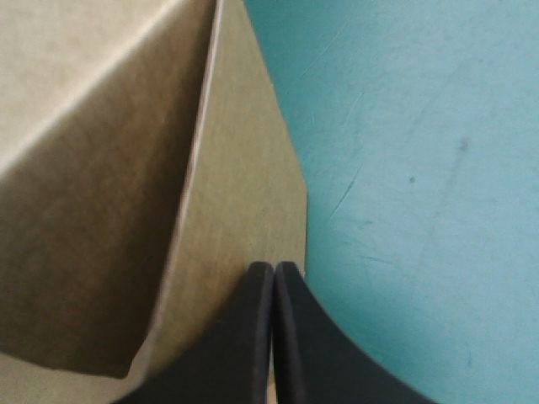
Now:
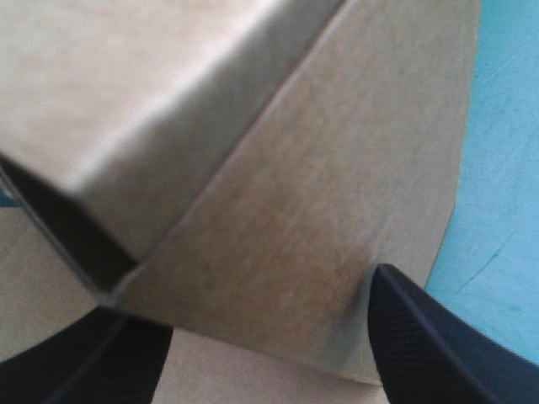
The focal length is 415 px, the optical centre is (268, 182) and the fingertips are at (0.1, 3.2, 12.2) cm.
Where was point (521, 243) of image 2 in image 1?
[367, 174]
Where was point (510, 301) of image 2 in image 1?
[365, 218]
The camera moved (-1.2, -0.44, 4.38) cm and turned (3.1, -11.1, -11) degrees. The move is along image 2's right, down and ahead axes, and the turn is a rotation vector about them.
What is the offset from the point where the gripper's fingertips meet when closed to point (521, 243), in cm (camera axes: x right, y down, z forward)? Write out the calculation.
Match in image 1: (367, 174)
Lens distortion: small
Without the rotation = (367, 174) rotated by (-3.1, 11.1, 11) degrees = (454, 225)
Parallax in x = 454 - 521 = -67 px
Pixels from centre = 454 - 268 = 186 px
Depth = (focal length · move right - pixels from centre · move ahead) / parallax = (415 · (-1.2) - 186 · 4.38) / (-67) = (-498 - 814.68) / (-67) = -1312.68 / (-67) = 19.6 cm
Right of the camera ≈ 11.8 cm
Down from the camera ≈ 2.9 cm
Offset = (right, down, depth) - fingertips = (11.8, 2.9, 19.6) - (0.1, 3.2, 12.2) = (11.7, -0.3, 7.4) cm
Between the fingers? no
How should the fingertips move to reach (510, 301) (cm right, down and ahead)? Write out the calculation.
Match in image 1: (365, 218)
Lens distortion: small
Without the rotation = (365, 218) rotated by (-3.1, 11.1, 11) degrees = (444, 271)
Parallax in x = 444 - 510 = -66 px
Pixels from centre = 444 - 268 = 176 px
Depth = (focal length · move right - pixels from centre · move ahead) / parallax = (415 · (-1.2) - 176 · 4.38) / (-66) = (-498 - 770.88) / (-66) = -1268.88 / (-66) = 19.2 cm
Right of the camera = (x - centre x) · depth / focal length = (510 - 268) · 19.2 / 415 = 11.2 cm
Down from the camera = (y - centre y) · depth / focal length = (301 - 182) · 19.2 / 415 = 5.5 cm
Offset = (right, down, depth) - fingertips = (11.2, 5.5, 19.2) - (0.1, 3.2, 12.2) = (11.1, 2.3, 7.0) cm
Between the fingers? no
